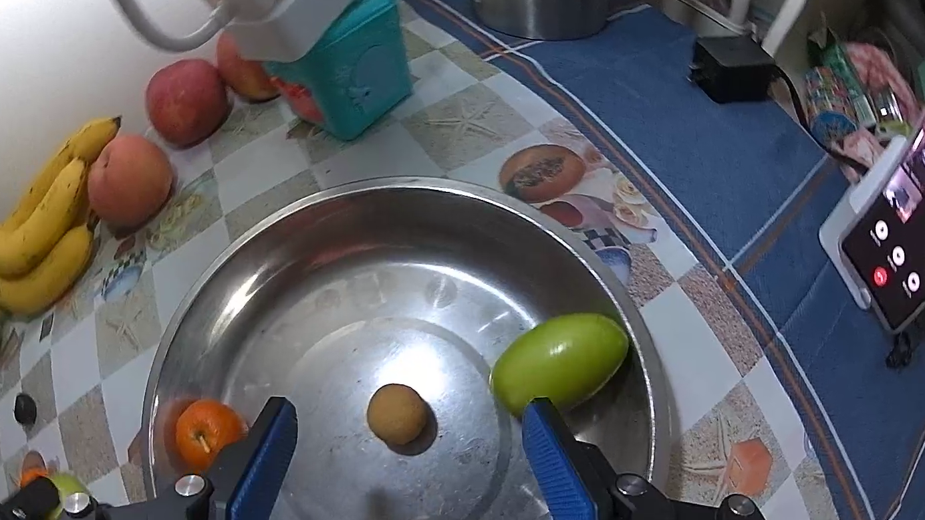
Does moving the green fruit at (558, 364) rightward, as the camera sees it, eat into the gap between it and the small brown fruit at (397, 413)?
no
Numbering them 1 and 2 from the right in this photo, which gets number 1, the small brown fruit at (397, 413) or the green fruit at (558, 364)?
the green fruit
